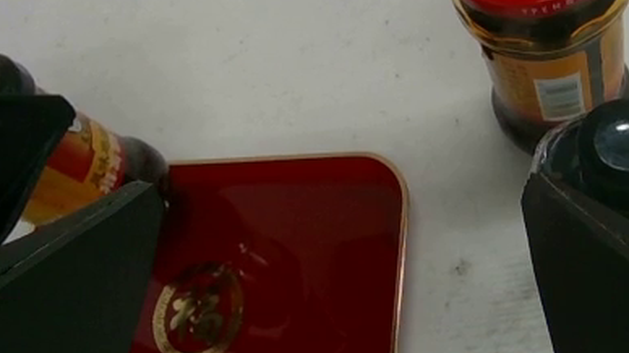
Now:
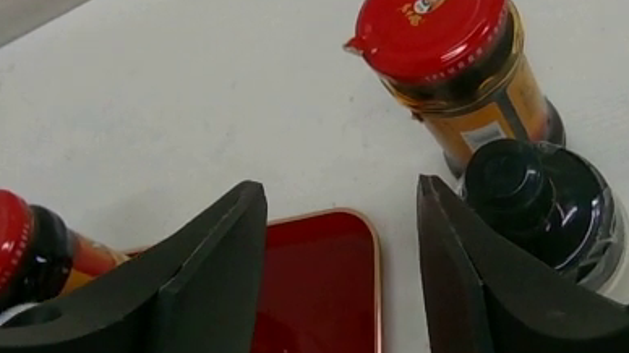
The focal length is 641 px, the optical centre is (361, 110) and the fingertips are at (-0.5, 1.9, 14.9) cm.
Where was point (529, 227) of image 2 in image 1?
out of view
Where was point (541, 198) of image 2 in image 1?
out of view
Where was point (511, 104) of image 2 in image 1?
[600, 56]
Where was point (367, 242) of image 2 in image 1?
[394, 194]
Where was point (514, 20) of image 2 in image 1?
out of view
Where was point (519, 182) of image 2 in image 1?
out of view
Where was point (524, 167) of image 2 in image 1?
out of view
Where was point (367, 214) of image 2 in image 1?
[394, 161]
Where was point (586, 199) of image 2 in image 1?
out of view
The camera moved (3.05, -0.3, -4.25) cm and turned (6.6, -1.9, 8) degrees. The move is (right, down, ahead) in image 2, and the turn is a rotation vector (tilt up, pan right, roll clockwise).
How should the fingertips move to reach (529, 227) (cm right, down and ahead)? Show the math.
In image 1: out of view, so can't triangulate
Depth: about 20.9 cm
Right of the camera = (x - centre x) * depth / focal length = (529 - 361) * 20.9 / 641 = 5.5 cm
Down from the camera = (y - centre y) * depth / focal length = (227 - 110) * 20.9 / 641 = 3.8 cm
From the fingertips = (right, down, depth) - fingertips = (5.5, 3.8, 20.9) - (-0.5, 1.9, 14.9) = (6.0, 1.9, 6.0) cm
Between the fingers? no
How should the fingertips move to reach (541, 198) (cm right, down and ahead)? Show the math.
In image 1: out of view, so can't triangulate
Depth: about 20.0 cm
Right of the camera = (x - centre x) * depth / focal length = (541 - 361) * 20.0 / 641 = 5.6 cm
Down from the camera = (y - centre y) * depth / focal length = (198 - 110) * 20.0 / 641 = 2.7 cm
From the fingertips = (right, down, depth) - fingertips = (5.6, 2.7, 20.0) - (-0.5, 1.9, 14.9) = (6.1, 0.8, 5.1) cm
Between the fingers? no
